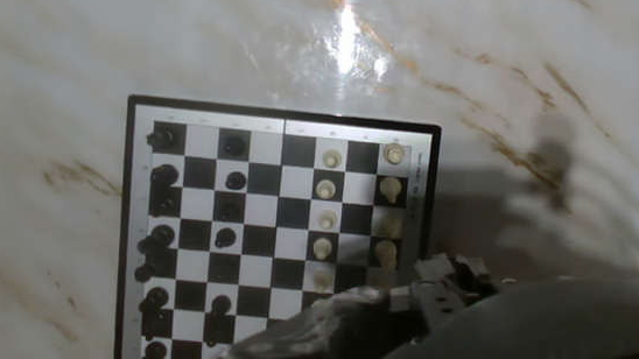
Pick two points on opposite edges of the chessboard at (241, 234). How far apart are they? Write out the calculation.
True span: about 21.7 cm
Edge pixels: (121, 226), (426, 247)
Span in pixels = sqrt((426 - 121)^2 + (247 - 226)^2) = 306 px
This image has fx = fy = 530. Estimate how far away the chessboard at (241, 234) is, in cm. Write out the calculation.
Distance from the camera = focal length * true span / span in pixels = 530 * 21.7 / 306 = 37.6 cm
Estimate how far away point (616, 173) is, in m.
0.386
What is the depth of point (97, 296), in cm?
39.5
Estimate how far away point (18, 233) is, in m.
0.391
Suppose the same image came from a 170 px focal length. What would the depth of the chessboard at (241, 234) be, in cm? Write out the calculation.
Distance from the camera = focal length * true span / span in pixels = 170 * 21.7 / 306 = 12.1 cm
